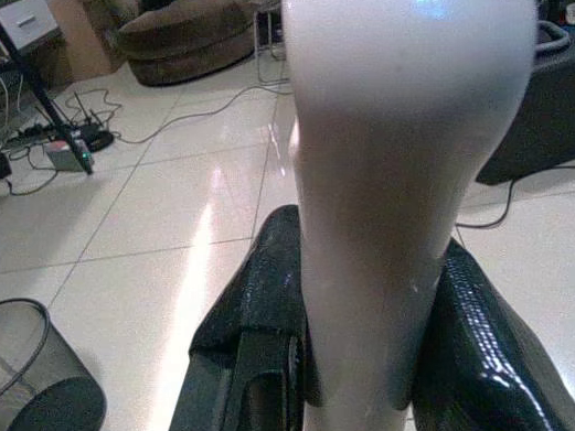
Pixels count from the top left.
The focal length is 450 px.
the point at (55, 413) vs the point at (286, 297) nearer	the point at (286, 297)
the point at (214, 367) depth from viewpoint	5.8 cm
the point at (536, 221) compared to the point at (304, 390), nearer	the point at (304, 390)
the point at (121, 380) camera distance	92.9 cm
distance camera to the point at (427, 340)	6.7 cm
